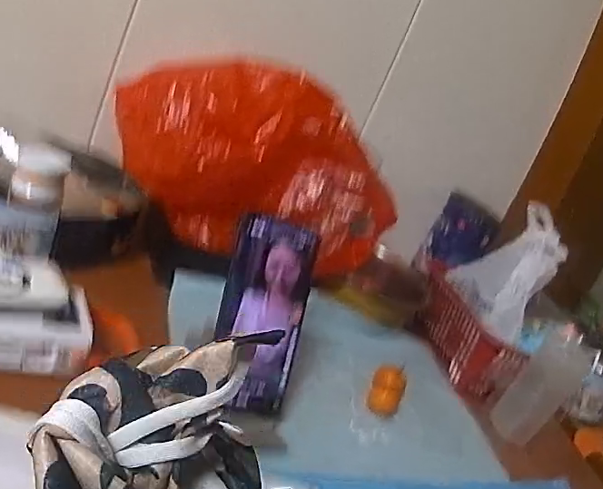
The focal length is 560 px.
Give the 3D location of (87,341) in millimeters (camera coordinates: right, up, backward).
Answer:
(-158, -70, -388)

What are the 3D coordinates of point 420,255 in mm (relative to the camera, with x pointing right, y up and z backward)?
(219, -13, -1019)

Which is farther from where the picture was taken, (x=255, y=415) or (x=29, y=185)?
(x=29, y=185)

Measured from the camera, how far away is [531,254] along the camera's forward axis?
74.7 centimetres

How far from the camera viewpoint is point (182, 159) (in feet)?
1.853

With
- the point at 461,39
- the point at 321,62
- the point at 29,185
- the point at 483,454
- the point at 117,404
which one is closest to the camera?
the point at 117,404

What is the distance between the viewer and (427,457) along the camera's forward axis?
0.535 metres

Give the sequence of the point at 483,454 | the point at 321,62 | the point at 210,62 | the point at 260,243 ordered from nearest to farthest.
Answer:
1. the point at 260,243
2. the point at 483,454
3. the point at 210,62
4. the point at 321,62

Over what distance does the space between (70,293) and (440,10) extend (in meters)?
0.733

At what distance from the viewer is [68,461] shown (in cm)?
8.1

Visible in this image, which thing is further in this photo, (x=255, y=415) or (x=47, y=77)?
(x=47, y=77)

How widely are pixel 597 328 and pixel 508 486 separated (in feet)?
1.877

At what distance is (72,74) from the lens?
68.7cm

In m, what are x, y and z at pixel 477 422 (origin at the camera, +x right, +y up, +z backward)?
(0.230, -0.209, -0.659)

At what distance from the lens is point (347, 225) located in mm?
630

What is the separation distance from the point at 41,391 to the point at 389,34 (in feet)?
2.377

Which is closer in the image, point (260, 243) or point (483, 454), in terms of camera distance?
point (260, 243)

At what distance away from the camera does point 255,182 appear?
600 mm

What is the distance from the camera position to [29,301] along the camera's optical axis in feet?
1.199

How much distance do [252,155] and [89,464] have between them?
1.681 ft

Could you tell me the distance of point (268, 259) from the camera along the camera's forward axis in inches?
17.23

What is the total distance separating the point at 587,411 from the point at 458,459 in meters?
0.435

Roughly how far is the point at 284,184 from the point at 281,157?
39 mm
